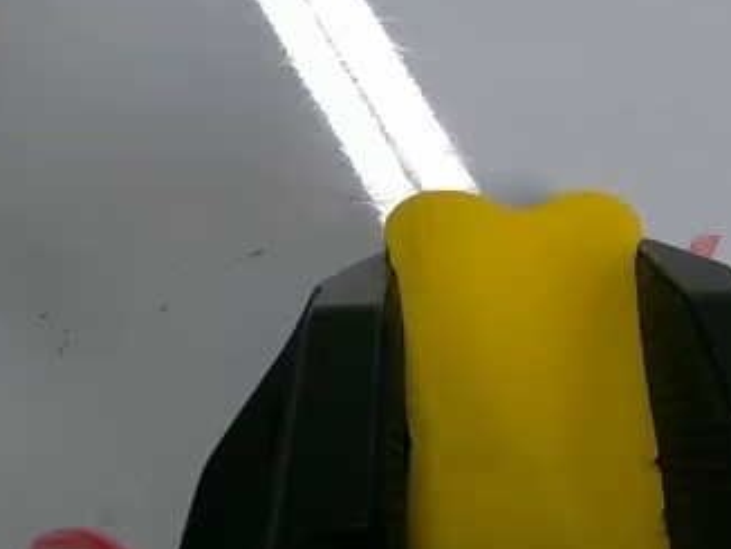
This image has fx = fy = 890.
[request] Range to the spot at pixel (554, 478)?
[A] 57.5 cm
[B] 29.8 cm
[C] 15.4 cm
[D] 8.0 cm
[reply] [D] 8.0 cm
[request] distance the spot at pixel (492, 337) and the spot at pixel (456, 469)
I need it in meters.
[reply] 0.014 m
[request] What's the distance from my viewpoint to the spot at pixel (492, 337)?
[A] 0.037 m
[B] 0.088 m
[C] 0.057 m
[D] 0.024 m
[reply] [B] 0.088 m
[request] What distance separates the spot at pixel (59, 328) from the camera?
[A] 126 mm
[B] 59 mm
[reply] [A] 126 mm
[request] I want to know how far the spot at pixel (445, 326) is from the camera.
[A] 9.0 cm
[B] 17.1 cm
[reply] [A] 9.0 cm
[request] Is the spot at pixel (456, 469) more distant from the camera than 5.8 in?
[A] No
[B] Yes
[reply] [A] No
